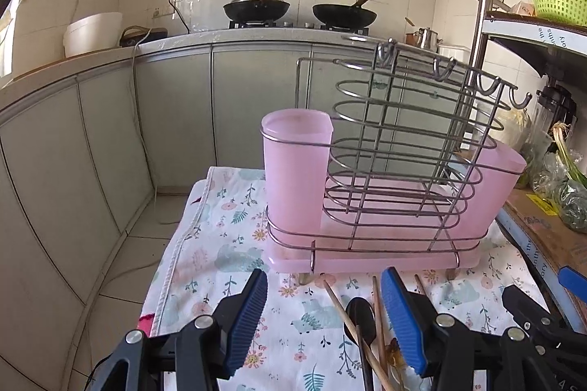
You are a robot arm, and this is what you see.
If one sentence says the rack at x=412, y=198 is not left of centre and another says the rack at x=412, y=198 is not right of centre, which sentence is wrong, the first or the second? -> the second
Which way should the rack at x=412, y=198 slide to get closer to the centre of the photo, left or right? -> left
